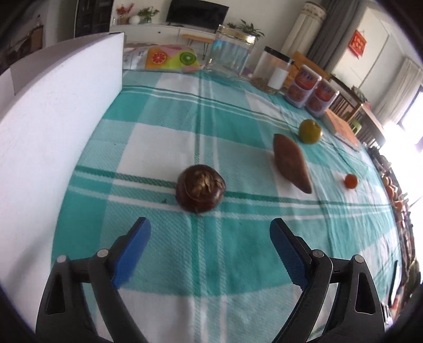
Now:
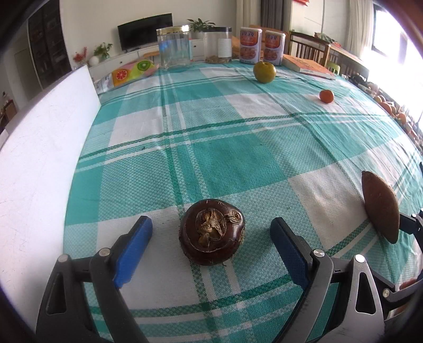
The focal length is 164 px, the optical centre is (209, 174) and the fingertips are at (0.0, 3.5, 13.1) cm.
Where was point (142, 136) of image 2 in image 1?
[164, 177]
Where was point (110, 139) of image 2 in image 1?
[121, 158]
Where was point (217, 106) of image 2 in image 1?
[257, 165]
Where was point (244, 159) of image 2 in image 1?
[266, 256]
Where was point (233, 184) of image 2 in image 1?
[250, 284]
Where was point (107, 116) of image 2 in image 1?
[124, 112]
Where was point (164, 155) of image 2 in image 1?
[188, 224]
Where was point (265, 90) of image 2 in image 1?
[303, 154]
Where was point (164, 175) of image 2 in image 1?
[184, 255]
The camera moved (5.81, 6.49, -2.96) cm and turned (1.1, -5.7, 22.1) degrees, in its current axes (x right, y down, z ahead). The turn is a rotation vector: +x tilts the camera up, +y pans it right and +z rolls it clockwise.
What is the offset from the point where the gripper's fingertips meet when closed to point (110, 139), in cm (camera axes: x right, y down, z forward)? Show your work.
In image 1: (121, 158)
Lens distortion: too large to triangulate
Estimated depth ≈ 18.3 cm
Right of the camera ≈ -13.0 cm
Down from the camera ≈ -4.6 cm
Offset = (right, down, depth) − fingertips = (-13.0, -4.6, 18.3) − (0.0, 3.5, 13.1) = (-13.0, -8.1, 5.2) cm
Between the fingers? no
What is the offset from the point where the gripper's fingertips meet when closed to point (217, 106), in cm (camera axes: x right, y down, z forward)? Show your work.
In image 1: (257, 165)
Lens distortion: small
With the camera's turn undone = (257, 165) rotated by (-1.1, 5.7, -22.1) degrees = (268, 147)
Shift in x = 268 − 217 = 51 px
Pixels from centre = 268 − 209 = 59 px
Depth = (focal length × move right − pixels from centre × move ahead) ÷ shift = (164 × 5.81 − 59 × (-2.96)) ÷ 51 = (952.84 − (-174.64)) ÷ 51 = 1127.48 ÷ 51 = 22.1 cm
Right of the camera ≈ 1.2 cm
Down from the camera ≈ -9.9 cm
Offset = (right, down, depth) − fingertips = (1.2, -9.9, 22.1) − (0.0, 3.5, 13.1) = (1.2, -13.4, 9.0) cm
Between the fingers? no
